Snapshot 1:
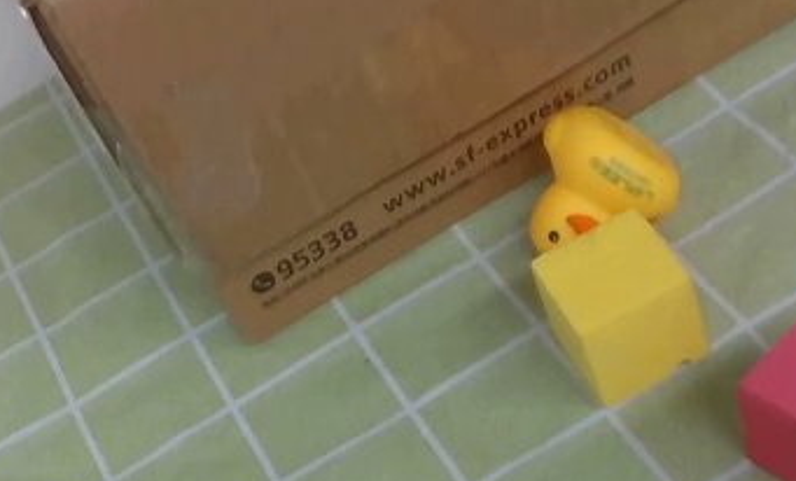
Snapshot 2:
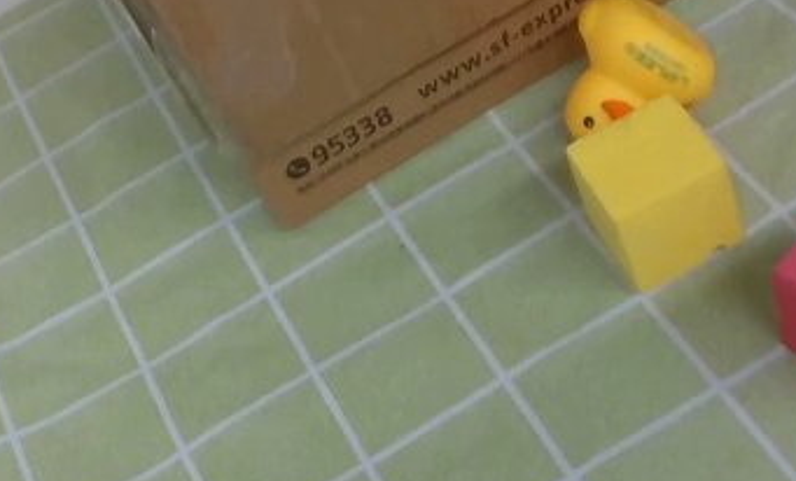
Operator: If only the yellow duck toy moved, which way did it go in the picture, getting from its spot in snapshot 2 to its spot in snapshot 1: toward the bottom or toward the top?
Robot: toward the bottom
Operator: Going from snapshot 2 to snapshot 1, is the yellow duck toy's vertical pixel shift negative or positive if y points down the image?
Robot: positive
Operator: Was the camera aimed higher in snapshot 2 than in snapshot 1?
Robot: no
